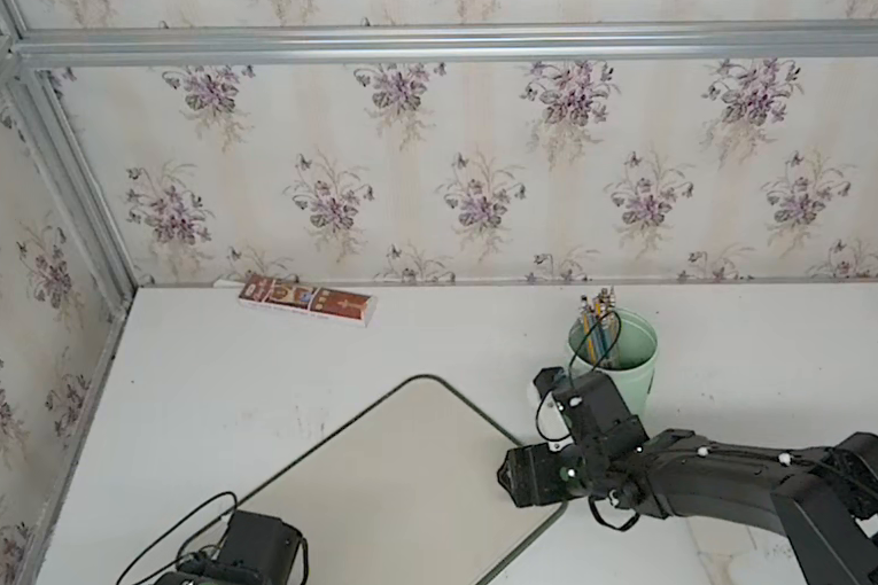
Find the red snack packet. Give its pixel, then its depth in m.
(258, 290), 1.205 m
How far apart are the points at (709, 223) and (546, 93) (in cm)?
31.6
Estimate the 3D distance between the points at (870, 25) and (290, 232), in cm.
79.2
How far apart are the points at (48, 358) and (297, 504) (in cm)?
39.1
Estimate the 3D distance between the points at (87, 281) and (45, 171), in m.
0.17
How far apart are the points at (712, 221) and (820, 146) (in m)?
0.17
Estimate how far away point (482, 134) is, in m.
1.09
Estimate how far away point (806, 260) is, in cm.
125.5
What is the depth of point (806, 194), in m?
1.18
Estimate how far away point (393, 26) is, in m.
0.99
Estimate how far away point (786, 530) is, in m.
0.57
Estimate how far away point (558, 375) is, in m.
0.93
